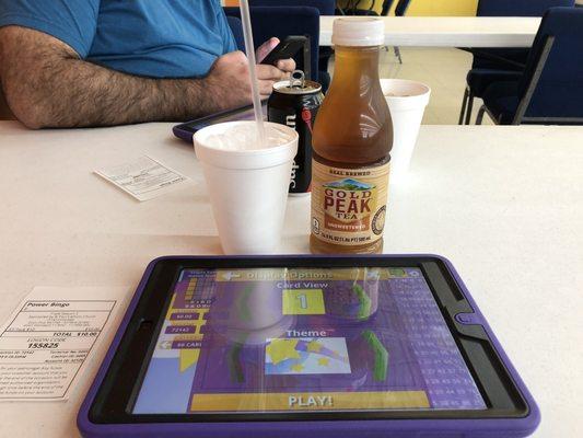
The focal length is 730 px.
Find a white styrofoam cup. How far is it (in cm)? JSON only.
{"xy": [247, 188], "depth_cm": 64.0}
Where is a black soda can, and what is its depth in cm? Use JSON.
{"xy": [298, 117], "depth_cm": 73.9}
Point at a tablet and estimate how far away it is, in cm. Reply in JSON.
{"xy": [214, 119], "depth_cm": 99.4}
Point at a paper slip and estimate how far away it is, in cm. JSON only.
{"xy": [143, 177], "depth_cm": 85.1}
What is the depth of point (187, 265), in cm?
65.3
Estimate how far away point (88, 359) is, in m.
0.574
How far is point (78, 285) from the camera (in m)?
0.657
